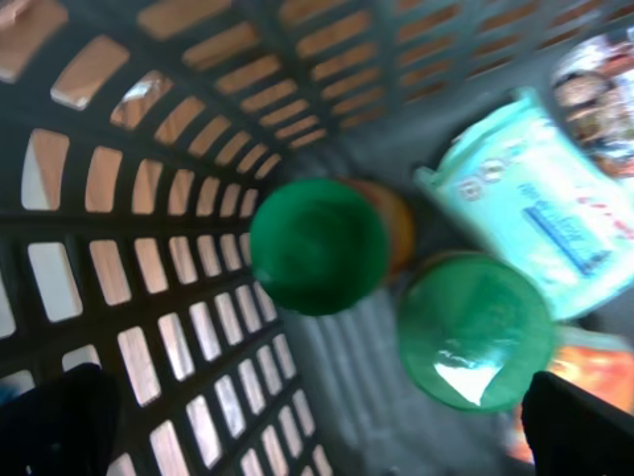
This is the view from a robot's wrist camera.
Which has the lower depth value, the spot at 398,328 or the spot at 348,131? The spot at 398,328
Which has the lower depth value, the spot at 433,452 or the spot at 196,163? The spot at 196,163
camera to the spot at 263,299 distance pls
In cm, please. A rough figure will do. 26 cm
Work out how far the spot at 629,308 is from the camera's viewpoint. In cm, please. A rough figure will do. 24 cm
